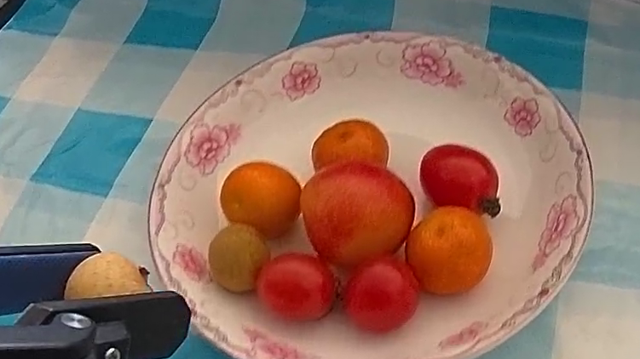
Estimate how far the larger orange-red fruit located at column 355, row 206 lies from the red cherry tomato located at column 455, row 175 in the physical scene. Report lengths in metres. Reply in plain English. Answer: They're about 0.045m apart.
Could you tell me the width of the larger orange-red fruit located at column 355, row 206? Report lengths in metres. Reply in plain English. Answer: I'd put it at 0.042m.
What is the depth value of the red cherry tomato located at column 455, row 175? Report lengths in metres. Reply in plain English. Answer: Close to 0.252m.
What depth does the camera see the small yellow-green fruit located at column 105, row 275 at? Report lengths in metres. Reply in plain English. Answer: The camera is 0.161m from the small yellow-green fruit located at column 105, row 275.
